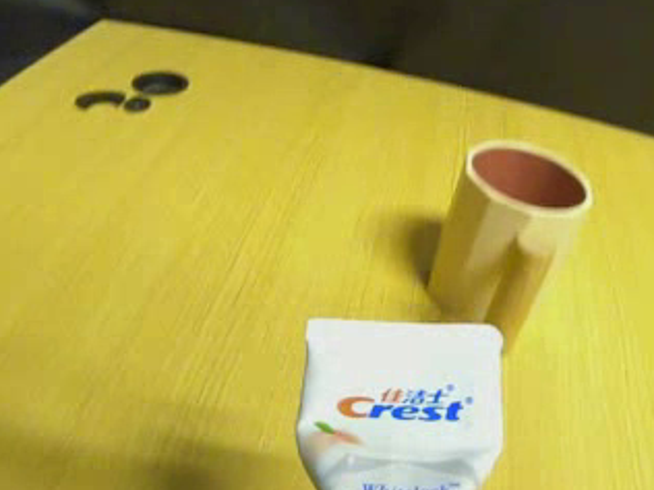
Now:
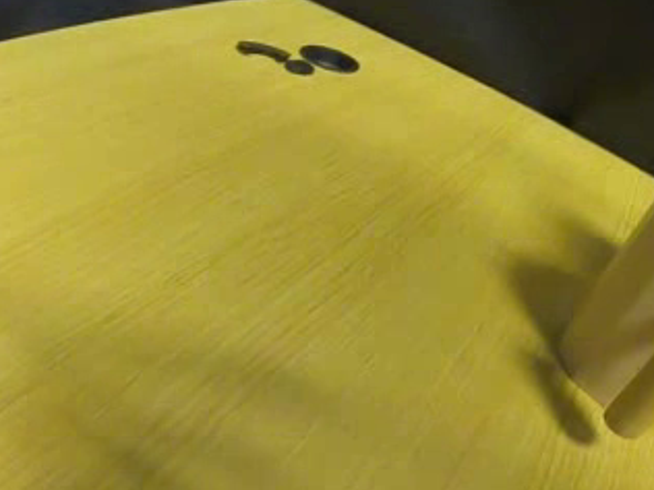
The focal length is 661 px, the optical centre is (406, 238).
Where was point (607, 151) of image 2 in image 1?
[432, 83]
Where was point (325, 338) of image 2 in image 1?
[249, 350]
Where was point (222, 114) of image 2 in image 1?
[91, 179]
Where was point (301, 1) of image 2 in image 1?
[115, 25]
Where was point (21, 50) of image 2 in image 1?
out of view
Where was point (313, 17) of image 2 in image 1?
[132, 40]
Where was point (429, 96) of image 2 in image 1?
[259, 86]
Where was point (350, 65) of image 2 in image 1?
[180, 82]
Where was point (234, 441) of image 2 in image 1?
[219, 451]
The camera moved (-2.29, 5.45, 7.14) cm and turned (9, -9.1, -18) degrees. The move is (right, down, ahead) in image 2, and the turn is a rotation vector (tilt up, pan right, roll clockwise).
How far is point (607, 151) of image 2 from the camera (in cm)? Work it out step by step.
Same point in image 1: (432, 83)
Lens distortion: too large to triangulate
Estimated depth ~ 59.6 cm
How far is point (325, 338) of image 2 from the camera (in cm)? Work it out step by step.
Same point in image 1: (249, 350)
Lens distortion: too large to triangulate
Estimated depth ~ 27.9 cm
